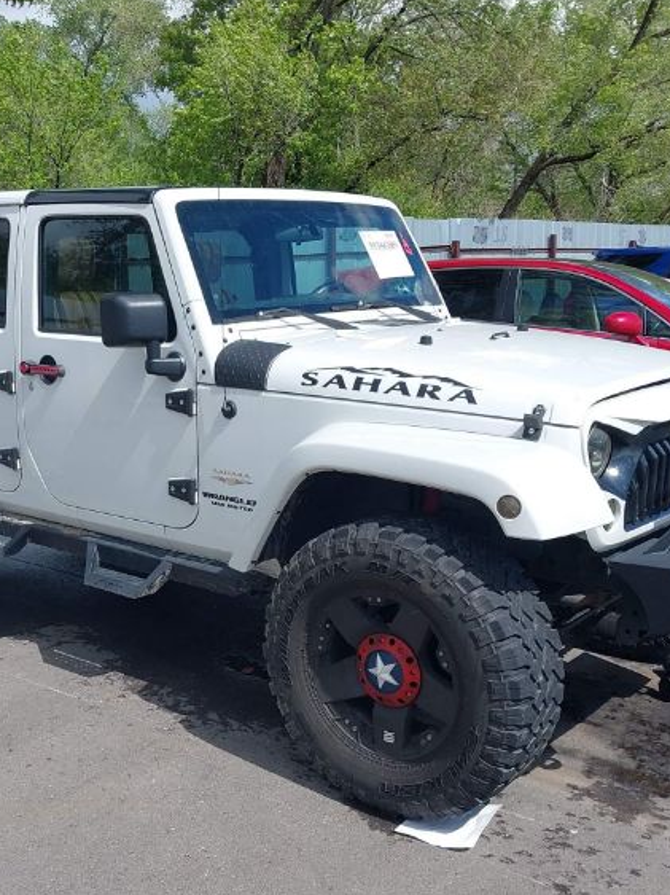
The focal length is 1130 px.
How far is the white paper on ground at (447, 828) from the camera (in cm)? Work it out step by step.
Opposite edges: (394, 829), (499, 808)
Physical size ~ 35.7 cm
Size in the image = sqrt((499 - 394)**2 + (829 - 808)**2) = 107 px
Depth = focal length * physical size / size in the image = 1130 * 35.7 / 107 = 377.0 cm
